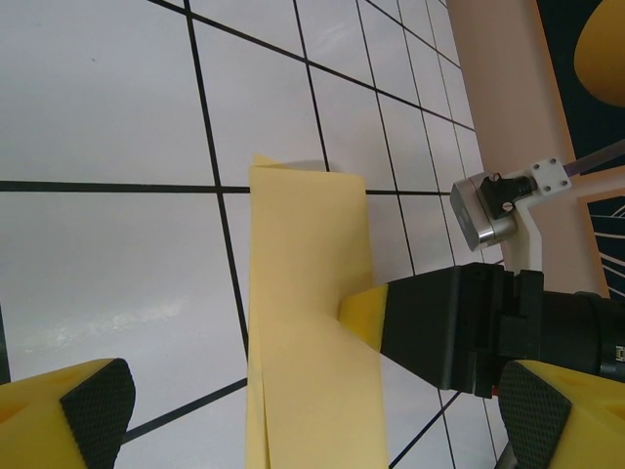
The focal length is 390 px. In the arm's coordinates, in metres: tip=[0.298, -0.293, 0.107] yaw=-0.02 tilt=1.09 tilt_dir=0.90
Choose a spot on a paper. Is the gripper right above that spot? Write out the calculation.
Paper: pixel (315, 378)
Going straight down, the gripper lands at: (130, 371)
Error right in the image ≈ 0.113 m
Error up in the image ≈ -0.005 m
Image right, in the arm's axes = (cos(yaw), sin(yaw)) = (cos(-0.02), sin(-0.02)) = (1.000, -0.020)
Image up, in the arm's axes = (-sin(yaw), cos(yaw)) = (0.020, 1.000)
Move = error right × image right + error up × image up = 0.113 × (1.000, -0.020) + (-0.005) × (0.020, 1.000) = (0.113, -0.007) m
New position = tip + move = (0.298, -0.293) + (0.113, -0.007) = (0.411, -0.300) m
Length of the move = √(0.113² + (-0.007)²) = 0.113 m
Lined up (within 0.02 m)? 0.113 ≥ 0.02, so no
